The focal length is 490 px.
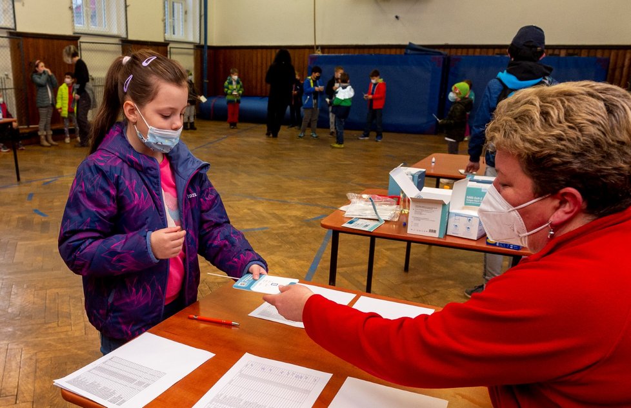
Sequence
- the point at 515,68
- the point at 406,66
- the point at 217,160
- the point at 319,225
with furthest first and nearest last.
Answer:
the point at 406,66, the point at 217,160, the point at 319,225, the point at 515,68

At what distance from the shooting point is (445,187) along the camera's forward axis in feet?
11.8

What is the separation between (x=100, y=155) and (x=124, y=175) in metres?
0.10

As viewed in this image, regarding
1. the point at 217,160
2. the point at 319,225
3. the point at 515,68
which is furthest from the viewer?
the point at 217,160

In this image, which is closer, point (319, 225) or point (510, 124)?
point (510, 124)

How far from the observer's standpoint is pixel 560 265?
2.62ft

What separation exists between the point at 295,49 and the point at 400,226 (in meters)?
12.6

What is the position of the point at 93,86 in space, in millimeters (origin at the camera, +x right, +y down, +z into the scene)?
(-4867, -2579, 10688)

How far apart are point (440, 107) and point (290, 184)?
281 inches

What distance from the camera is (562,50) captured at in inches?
448

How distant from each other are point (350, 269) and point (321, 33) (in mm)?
11401

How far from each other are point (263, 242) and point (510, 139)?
3.40m

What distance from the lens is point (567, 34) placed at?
11.3 m

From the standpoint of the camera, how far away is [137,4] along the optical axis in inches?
468

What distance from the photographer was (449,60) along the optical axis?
38.8 ft

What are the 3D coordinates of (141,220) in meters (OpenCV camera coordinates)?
(-0.52, 0.05, 1.46)

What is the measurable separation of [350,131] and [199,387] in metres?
11.7

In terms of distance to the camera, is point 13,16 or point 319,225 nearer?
point 319,225

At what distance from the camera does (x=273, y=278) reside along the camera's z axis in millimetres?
1601

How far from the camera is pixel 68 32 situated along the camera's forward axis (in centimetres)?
1000

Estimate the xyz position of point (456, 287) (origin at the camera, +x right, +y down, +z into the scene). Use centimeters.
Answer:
(102, 60, 352)

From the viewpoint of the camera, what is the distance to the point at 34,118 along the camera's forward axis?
928 cm

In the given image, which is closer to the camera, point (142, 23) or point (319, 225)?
point (319, 225)
